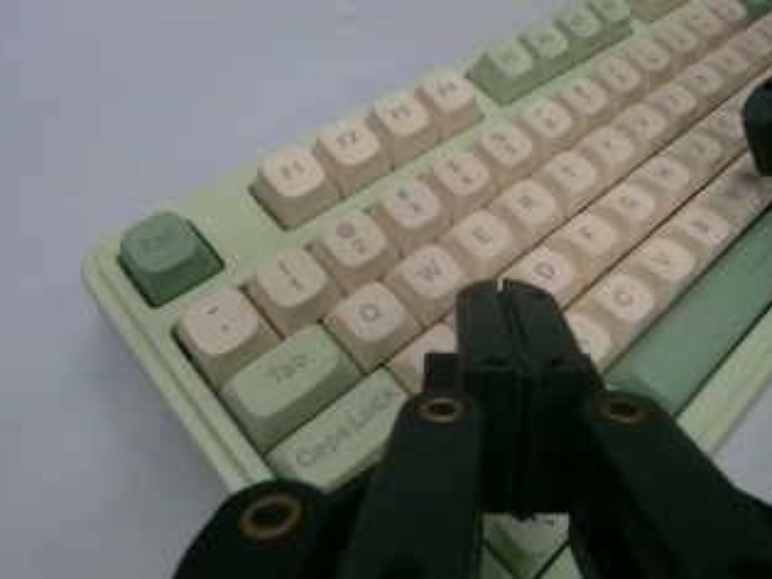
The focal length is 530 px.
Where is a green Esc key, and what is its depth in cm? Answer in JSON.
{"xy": [170, 261], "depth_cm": 12.6}
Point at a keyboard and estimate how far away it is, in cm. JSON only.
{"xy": [545, 168], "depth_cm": 16.0}
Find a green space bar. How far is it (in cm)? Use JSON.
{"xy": [672, 359], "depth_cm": 13.0}
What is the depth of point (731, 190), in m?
0.162
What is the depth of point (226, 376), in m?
0.120
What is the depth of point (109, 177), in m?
0.190
